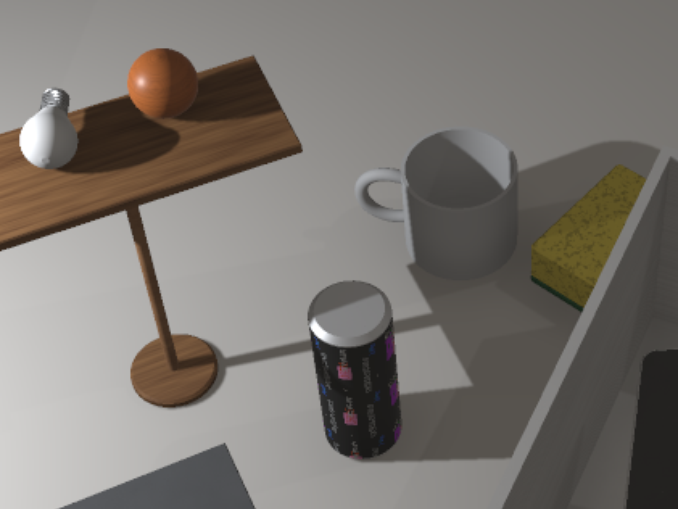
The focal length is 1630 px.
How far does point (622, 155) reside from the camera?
4.173ft

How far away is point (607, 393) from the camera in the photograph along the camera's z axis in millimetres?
1081

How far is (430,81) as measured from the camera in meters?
1.343

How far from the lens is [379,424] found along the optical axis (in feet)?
3.532

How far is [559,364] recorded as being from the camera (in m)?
0.936

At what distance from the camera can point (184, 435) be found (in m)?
1.132

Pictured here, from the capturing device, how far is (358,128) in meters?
1.314

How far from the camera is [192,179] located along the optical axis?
973 mm
